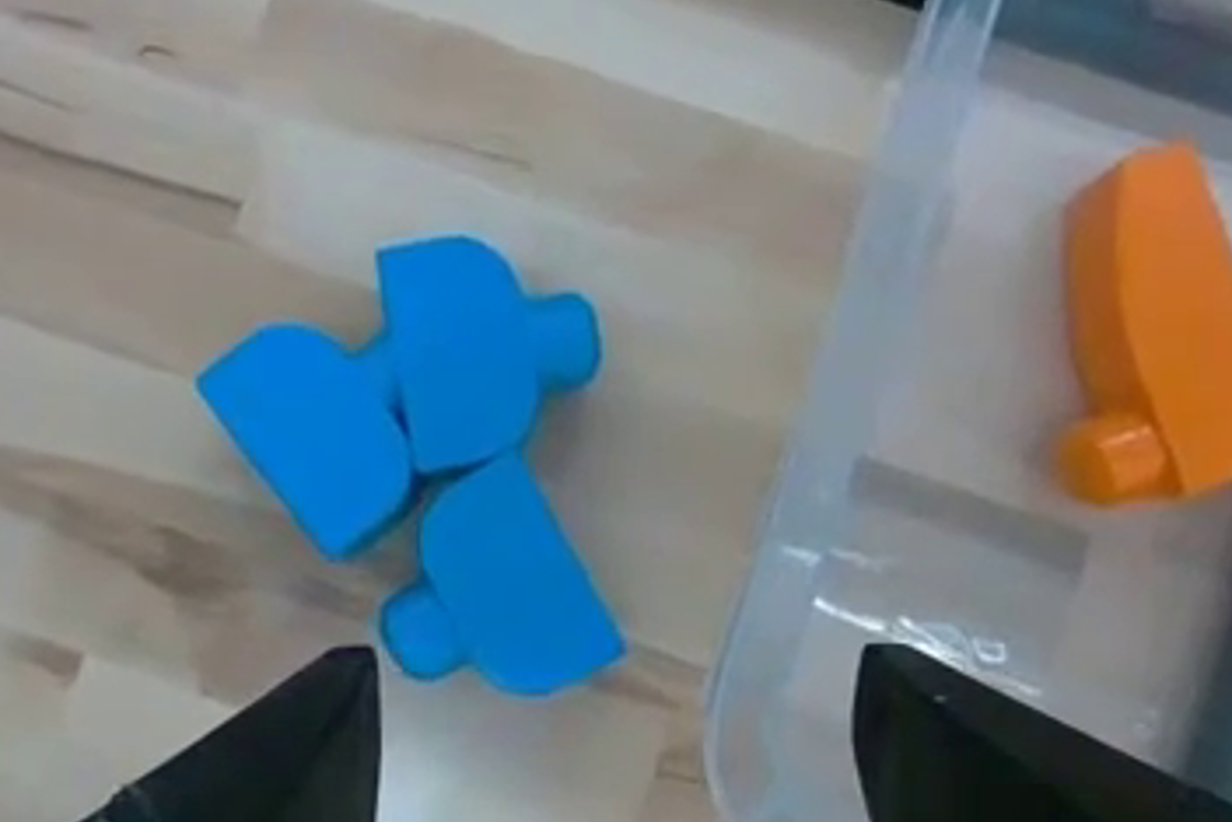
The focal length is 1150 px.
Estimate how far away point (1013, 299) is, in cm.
35.0
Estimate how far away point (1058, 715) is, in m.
0.341
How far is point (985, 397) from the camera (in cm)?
34.8
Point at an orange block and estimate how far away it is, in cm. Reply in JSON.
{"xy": [1191, 428], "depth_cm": 31.4}
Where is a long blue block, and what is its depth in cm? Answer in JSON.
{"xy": [477, 348], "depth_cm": 31.7}
